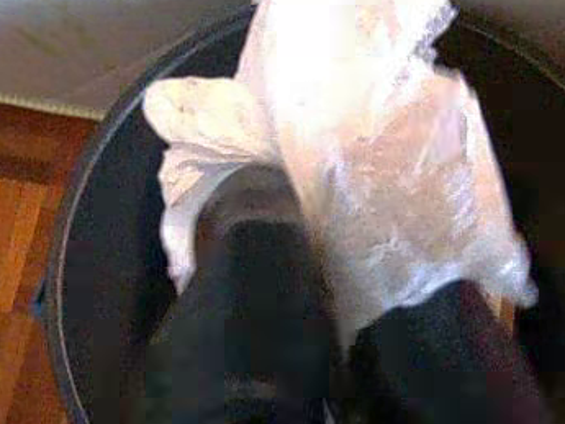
<question>The spot at [89, 279] vs the spot at [334, 272]: is the first one farther from the camera?</question>
<answer>Yes</answer>
<question>Give me the depth of the spot at [343, 215]. Report lengths in centimeters. A rough figure will do. Just the number.</question>
<answer>7</answer>
<question>Under 20 centimetres from the camera, the spot at [402, 180]?</question>
<answer>Yes</answer>
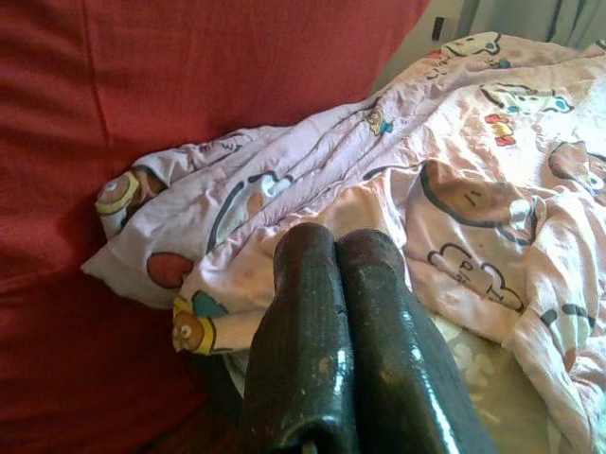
<question>The spot at [456, 96] vs the spot at [471, 201]: is the first one farther from the camera?</question>
<answer>Yes</answer>
<question>Give me the depth of the spot at [92, 126]. Report lengths in centimeters. A rough figure will do. Just the number.</question>
<answer>39</answer>
<question>Under 100 centimetres from the camera, the spot at [497, 170]?</question>
<answer>Yes</answer>
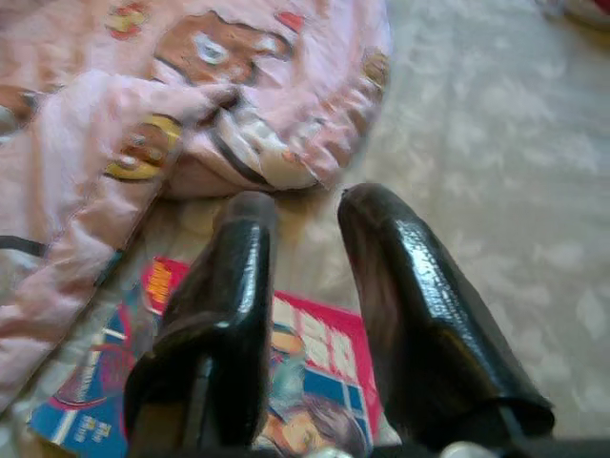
<question>The spot at [319, 60] vs the spot at [121, 350]: is the first one farther from the camera?</question>
<answer>Yes</answer>
<question>Give me the depth of the spot at [168, 236]. Report lengths in centimeters. A rough figure will do. Just the number.</question>
<answer>35</answer>
<question>Under 10 centimetres from the camera, the spot at [505, 319]?</question>
<answer>No</answer>
